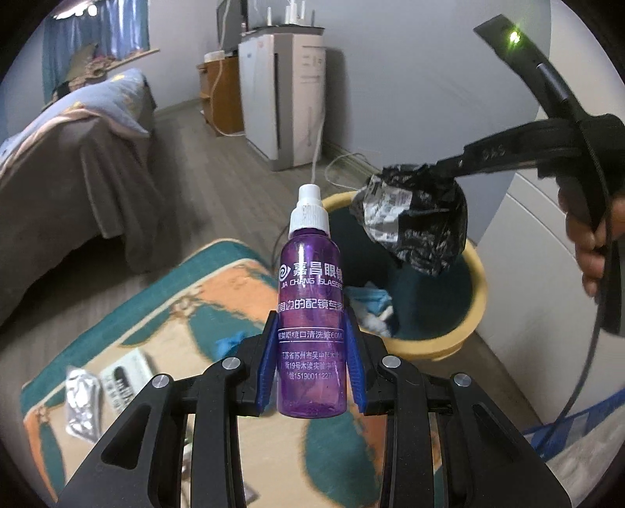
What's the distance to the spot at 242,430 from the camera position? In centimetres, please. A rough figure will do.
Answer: 17 centimetres
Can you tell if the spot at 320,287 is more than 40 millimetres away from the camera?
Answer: yes
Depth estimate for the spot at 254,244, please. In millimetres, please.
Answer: 652 millimetres
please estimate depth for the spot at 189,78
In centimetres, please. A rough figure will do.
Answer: 196 centimetres
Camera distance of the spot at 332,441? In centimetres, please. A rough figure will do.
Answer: 16 centimetres
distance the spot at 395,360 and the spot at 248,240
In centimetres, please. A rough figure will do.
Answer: 63 centimetres
